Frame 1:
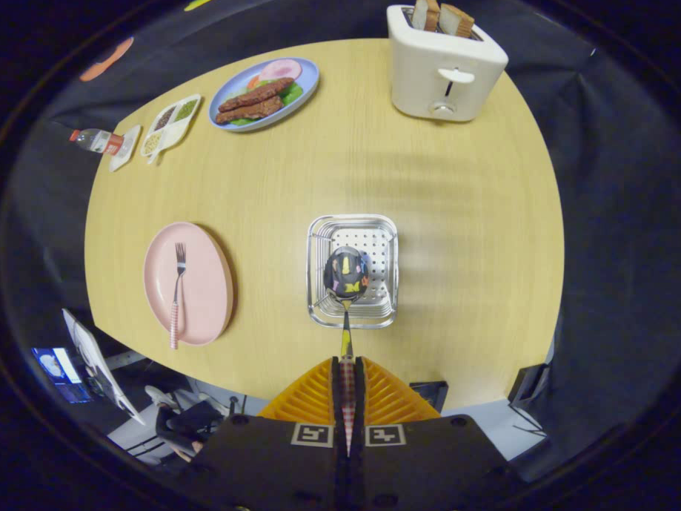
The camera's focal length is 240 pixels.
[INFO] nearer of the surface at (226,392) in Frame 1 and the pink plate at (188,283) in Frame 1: the pink plate at (188,283) in Frame 1
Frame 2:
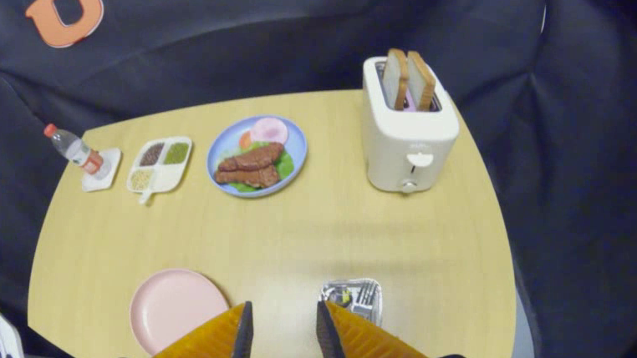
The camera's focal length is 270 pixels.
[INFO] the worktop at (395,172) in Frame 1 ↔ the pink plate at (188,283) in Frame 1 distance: 36.6 centimetres
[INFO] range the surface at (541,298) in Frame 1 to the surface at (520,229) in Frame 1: 12.5 centimetres
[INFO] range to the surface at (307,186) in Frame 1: 30.7 centimetres
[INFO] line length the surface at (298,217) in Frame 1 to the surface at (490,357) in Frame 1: 35.7 centimetres
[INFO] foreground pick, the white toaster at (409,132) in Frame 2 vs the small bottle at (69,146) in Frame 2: the white toaster
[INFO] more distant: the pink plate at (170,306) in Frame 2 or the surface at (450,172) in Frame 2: the surface at (450,172) in Frame 2
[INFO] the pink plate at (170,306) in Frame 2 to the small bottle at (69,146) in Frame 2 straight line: 47.9 centimetres
